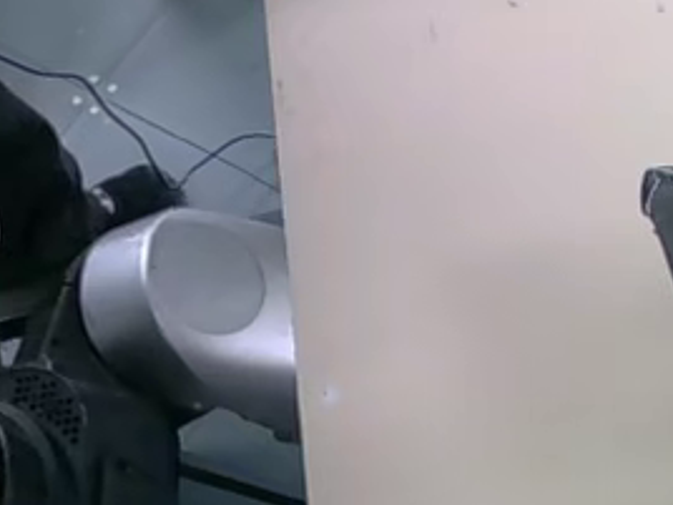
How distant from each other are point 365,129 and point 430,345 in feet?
0.243

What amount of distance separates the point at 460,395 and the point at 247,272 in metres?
0.220

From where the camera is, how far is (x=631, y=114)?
0.884 feet

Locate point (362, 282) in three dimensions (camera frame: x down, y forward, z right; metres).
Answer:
(0.008, 0.276, 0.007)

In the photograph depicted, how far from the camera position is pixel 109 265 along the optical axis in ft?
1.383

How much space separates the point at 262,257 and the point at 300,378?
20.1 cm

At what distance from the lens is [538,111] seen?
0.280 m

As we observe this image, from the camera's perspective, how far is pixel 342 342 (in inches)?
10.64

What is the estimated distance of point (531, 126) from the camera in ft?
0.915

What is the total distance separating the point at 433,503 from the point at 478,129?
0.106 meters

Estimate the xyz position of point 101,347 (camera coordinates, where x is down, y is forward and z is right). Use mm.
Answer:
(41, 417, -100)

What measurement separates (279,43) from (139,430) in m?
0.162

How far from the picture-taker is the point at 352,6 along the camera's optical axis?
321 millimetres

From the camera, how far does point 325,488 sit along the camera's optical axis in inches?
9.97

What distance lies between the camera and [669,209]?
0.350 ft

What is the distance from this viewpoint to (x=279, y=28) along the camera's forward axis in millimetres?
329

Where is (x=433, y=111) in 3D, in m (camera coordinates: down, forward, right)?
(-0.042, 0.293, 0.029)
